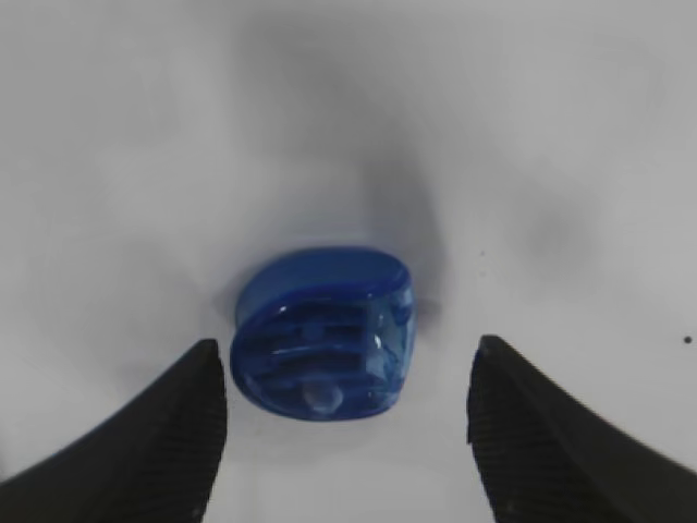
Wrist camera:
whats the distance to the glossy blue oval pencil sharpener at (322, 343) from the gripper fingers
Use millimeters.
10 mm.
